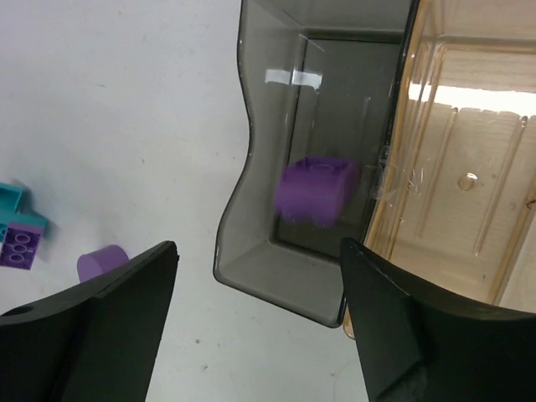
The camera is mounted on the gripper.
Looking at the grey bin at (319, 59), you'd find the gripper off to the left in this shot.
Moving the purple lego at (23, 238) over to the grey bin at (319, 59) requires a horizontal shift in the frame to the right.
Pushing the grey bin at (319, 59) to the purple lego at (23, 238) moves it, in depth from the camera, farther
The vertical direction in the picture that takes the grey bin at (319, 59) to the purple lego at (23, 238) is down.
